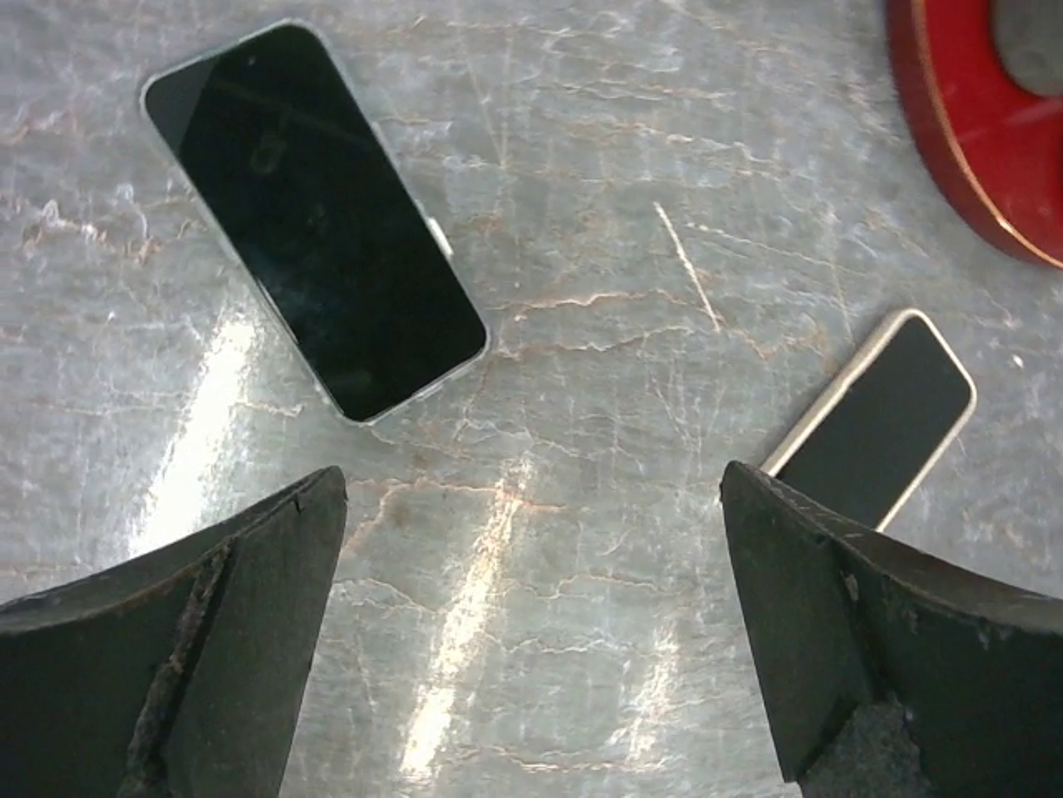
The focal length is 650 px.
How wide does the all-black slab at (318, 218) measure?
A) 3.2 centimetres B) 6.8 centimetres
B)
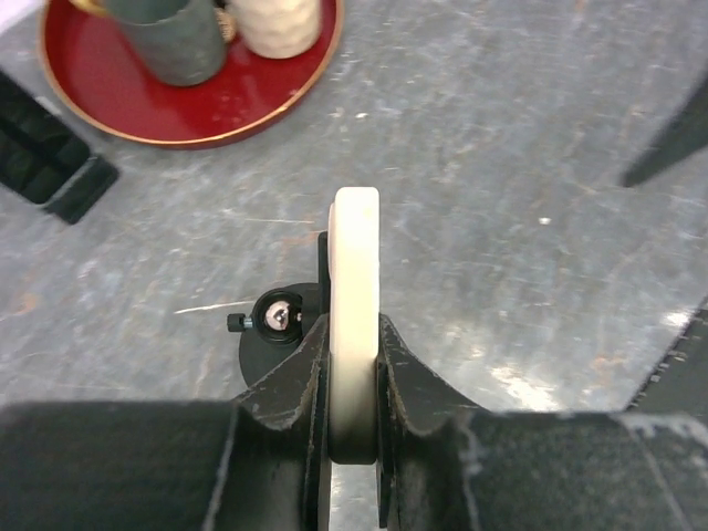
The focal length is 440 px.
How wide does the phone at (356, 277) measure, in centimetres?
1.2 centimetres
